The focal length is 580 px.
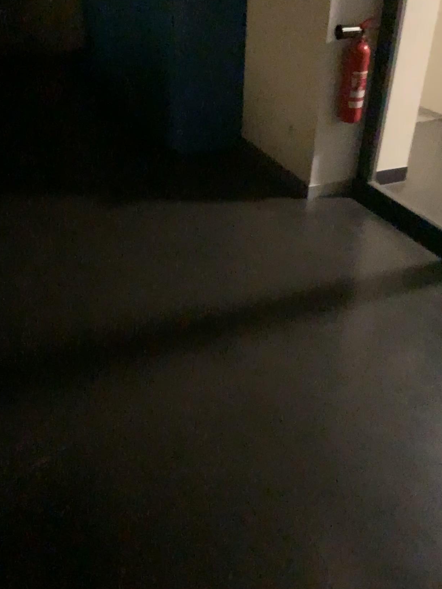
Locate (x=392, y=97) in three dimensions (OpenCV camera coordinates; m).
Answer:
(0.95, -1.09, 3.16)

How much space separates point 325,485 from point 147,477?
0.53m

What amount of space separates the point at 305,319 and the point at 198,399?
0.65 m

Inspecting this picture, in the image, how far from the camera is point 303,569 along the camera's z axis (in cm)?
149

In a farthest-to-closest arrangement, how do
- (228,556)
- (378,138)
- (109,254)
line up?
(378,138)
(109,254)
(228,556)

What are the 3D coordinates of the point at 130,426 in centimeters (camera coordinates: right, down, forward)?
(-29, 43, 188)

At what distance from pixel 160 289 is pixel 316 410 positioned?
0.94m

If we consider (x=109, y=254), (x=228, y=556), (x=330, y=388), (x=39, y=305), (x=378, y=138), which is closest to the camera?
(x=228, y=556)

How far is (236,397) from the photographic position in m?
2.00

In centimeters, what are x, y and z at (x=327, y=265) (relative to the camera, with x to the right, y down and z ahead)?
(51, -14, 275)

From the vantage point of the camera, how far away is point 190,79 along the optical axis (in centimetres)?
370

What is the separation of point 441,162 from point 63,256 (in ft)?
8.64

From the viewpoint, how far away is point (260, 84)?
362 centimetres

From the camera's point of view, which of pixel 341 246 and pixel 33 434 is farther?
pixel 341 246

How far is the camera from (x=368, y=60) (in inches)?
119

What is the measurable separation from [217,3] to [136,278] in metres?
1.94

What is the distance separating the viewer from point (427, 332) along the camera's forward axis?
2318mm

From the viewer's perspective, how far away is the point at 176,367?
212 cm

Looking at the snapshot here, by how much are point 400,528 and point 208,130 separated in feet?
9.78

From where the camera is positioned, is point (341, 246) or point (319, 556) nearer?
point (319, 556)

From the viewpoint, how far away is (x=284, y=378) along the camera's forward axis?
2.08 metres

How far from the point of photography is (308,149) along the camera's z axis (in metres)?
3.25

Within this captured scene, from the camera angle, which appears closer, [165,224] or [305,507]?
[305,507]
